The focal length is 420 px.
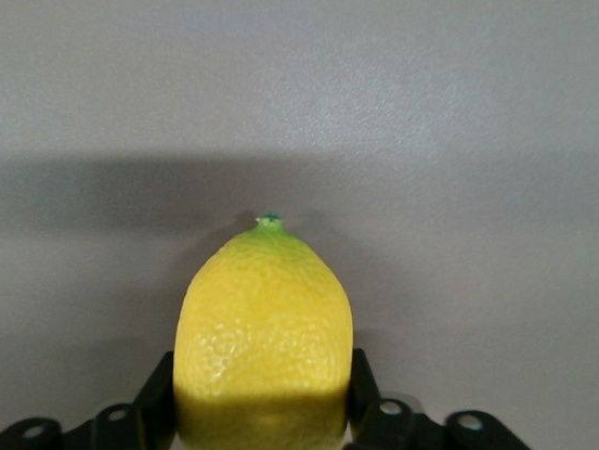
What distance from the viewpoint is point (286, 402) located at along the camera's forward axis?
116mm

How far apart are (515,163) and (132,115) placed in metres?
0.143

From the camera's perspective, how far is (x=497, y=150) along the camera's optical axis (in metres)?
0.158

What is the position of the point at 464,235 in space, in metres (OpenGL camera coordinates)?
(0.064, -0.004, -0.163)

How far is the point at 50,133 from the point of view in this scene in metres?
0.149

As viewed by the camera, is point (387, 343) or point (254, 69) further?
point (387, 343)

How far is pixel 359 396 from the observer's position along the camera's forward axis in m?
0.125

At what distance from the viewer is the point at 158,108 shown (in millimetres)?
149

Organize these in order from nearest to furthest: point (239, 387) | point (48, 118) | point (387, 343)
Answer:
point (239, 387)
point (48, 118)
point (387, 343)

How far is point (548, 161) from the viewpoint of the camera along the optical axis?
0.159 metres

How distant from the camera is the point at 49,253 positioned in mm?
157

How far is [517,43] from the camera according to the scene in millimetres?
151

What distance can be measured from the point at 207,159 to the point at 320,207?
0.045 meters

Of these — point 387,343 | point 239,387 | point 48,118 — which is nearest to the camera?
point 239,387

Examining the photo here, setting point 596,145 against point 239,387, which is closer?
point 239,387

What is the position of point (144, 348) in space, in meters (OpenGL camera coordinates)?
(-0.061, -0.049, -0.165)

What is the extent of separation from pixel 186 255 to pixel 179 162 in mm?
35

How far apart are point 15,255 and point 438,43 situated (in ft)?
0.576

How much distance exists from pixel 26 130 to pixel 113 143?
0.103ft

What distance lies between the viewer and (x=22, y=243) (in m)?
0.156

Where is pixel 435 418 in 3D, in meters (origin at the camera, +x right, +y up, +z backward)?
(0.057, -0.080, -0.176)

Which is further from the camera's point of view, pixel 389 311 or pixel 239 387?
pixel 389 311

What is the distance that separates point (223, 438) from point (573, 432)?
0.153 meters
